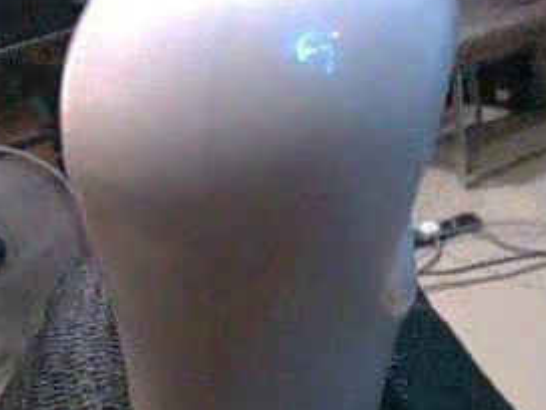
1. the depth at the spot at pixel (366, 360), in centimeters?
5.6 centimeters
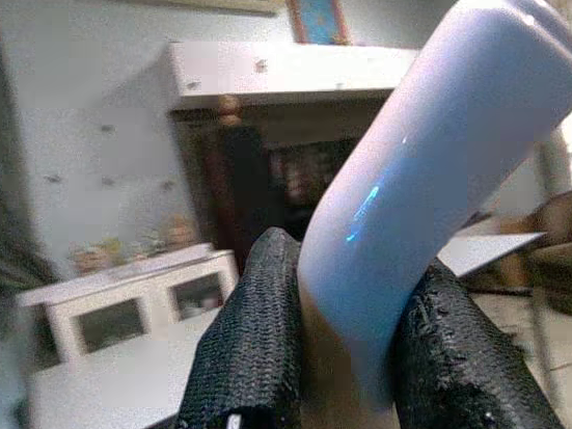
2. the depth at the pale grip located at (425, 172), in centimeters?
6.5 centimeters
